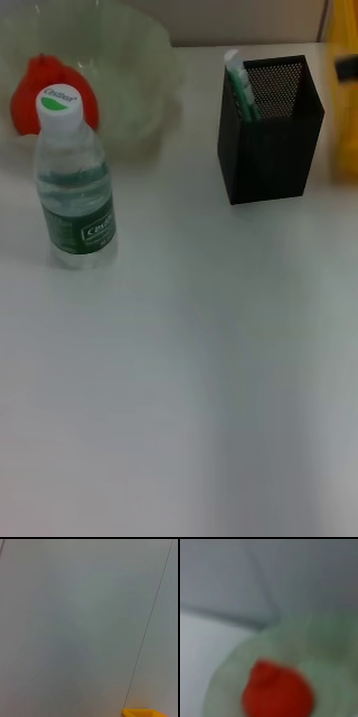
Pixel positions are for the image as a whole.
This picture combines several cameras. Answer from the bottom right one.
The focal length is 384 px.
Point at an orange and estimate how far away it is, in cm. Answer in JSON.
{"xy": [278, 702], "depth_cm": 42.6}
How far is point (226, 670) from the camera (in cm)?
50.2
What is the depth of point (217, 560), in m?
0.569
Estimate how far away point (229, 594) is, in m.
0.616
